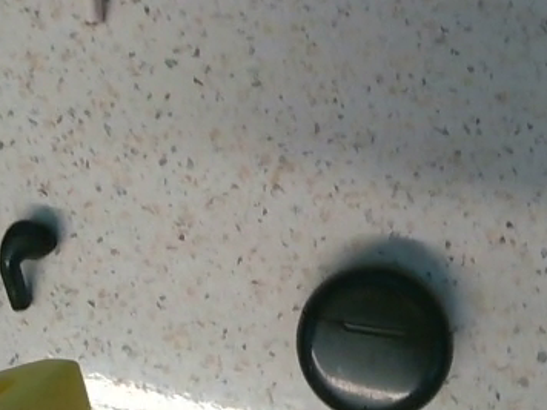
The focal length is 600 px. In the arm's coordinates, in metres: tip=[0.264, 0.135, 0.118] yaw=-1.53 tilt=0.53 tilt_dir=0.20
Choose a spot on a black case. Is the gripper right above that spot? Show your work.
Black case: pixel (374, 343)
Going straight down, the gripper lands at: (387, 297)
Error right in the image ≈ -0.004 m
Error up in the image ≈ -0.013 m
Image right, in the arm's axes = (cos(yaw), sin(yaw)) = (cos(-1.53), sin(-1.53)) = (0.041, -0.999)
Image up, in the arm's axes = (-sin(yaw), cos(yaw)) = (0.999, 0.041)
Move = error right × image right + error up × image up = -0.004 × (0.041, -0.999) + (-0.013) × (0.999, 0.041) = (-0.013, 0.003) m
New position = tip + move = (0.264, 0.135) + (-0.013, 0.003) = (0.251, 0.138) m
Length of the move = √((-0.013)² + 0.003²) = 0.013 m
Lined up (within 0.02 m)? 0.013 < 0.02, so yes
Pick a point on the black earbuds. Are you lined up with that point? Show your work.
Black earbuds: pixel (22, 257)
Going straight down, the gripper lands at: (387, 297)
Error right in the image ≈ -0.125 m
Error up in the image ≈ 0.012 m
Image right, in the arm's axes = (cos(yaw), sin(yaw)) = (cos(-1.53), sin(-1.53)) = (0.041, -0.999)
Image up, in the arm's axes = (-sin(yaw), cos(yaw)) = (0.999, 0.041)
Move = error right × image right + error up × image up = -0.125 × (0.041, -0.999) + 0.012 × (0.999, 0.041) = (0.007, 0.125) m
New position = tip + move = (0.264, 0.135) + (0.007, 0.125) = (0.271, 0.260) m
Length of the move = √(0.007² + 0.125²) = 0.125 m
Lined up (within 0.02 m)? 0.125 ≥ 0.02, so no
